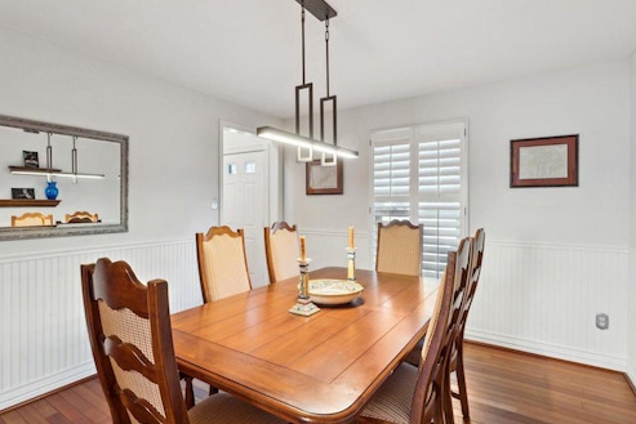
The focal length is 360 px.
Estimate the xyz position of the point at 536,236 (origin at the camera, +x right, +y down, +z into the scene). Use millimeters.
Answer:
(1834, 199, 3208)

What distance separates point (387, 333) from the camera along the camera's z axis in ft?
5.17

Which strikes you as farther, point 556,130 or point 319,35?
point 556,130

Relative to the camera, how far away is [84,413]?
2.22 metres

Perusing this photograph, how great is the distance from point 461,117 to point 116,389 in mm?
3411

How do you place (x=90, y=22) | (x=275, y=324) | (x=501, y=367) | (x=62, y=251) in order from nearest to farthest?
(x=275, y=324) → (x=90, y=22) → (x=62, y=251) → (x=501, y=367)

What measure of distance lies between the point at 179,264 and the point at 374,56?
2.47 meters

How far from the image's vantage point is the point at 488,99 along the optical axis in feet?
11.0

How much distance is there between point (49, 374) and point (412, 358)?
2404mm

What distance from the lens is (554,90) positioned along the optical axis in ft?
10.2

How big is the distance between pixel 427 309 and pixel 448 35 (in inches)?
69.0

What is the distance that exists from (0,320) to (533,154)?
411cm

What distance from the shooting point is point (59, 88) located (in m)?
2.41

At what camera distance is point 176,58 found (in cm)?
265

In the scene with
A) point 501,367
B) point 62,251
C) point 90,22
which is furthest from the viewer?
point 501,367

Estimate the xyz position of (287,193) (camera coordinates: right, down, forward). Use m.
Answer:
(-0.41, -0.24, 4.63)

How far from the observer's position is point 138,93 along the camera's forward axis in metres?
2.91

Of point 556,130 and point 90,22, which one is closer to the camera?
point 90,22

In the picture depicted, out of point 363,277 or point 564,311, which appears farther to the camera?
point 564,311

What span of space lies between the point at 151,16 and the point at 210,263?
1.52 m

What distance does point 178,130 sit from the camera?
3279 millimetres

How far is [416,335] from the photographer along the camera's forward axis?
1.58 meters

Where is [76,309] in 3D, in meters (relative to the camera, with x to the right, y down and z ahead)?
(-1.77, 0.72, 2.58)
